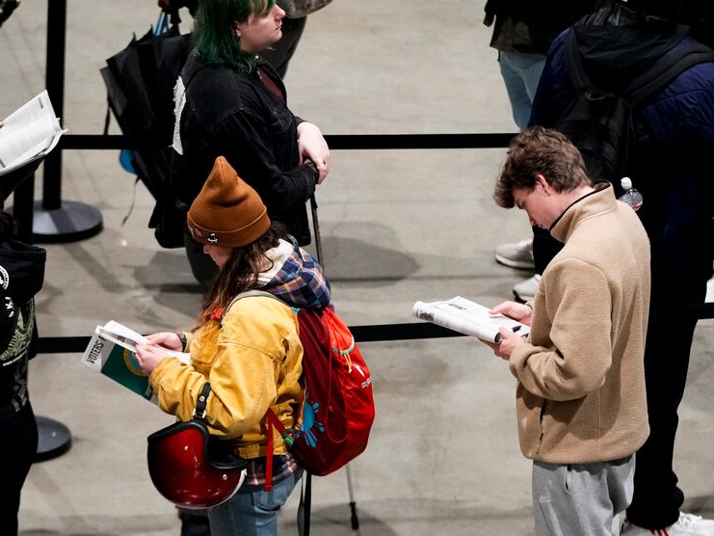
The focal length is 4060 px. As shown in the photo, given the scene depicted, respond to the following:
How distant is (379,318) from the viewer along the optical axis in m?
15.2

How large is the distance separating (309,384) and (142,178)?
3.46m

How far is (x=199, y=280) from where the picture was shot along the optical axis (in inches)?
511

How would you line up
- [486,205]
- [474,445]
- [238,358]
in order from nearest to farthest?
[238,358], [474,445], [486,205]

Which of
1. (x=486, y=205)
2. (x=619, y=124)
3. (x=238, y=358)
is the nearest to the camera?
(x=238, y=358)

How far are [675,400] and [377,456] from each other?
1623mm

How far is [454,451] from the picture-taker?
1356 centimetres

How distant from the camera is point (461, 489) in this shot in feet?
43.1

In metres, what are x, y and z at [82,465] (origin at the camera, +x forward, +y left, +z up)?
(13.26, 0.90, -0.64)

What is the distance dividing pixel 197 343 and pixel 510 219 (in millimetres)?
7124

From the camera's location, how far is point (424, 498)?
13.0 meters

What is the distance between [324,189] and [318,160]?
210 inches

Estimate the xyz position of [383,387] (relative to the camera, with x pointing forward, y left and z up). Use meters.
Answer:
(14.34, -0.09, -0.42)

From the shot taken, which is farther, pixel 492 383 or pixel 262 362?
pixel 492 383

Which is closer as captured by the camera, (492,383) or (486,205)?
(492,383)

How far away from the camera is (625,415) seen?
10.0 metres

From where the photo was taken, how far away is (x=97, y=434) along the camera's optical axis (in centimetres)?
1361

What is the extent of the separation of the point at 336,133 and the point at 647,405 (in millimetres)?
7072

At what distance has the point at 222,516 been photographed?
10097 millimetres

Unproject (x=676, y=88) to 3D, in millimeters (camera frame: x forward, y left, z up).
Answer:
(11234, -882, 496)

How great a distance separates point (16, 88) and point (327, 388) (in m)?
9.18

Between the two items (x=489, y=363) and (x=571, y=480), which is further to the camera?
(x=489, y=363)

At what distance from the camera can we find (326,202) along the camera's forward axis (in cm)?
1711
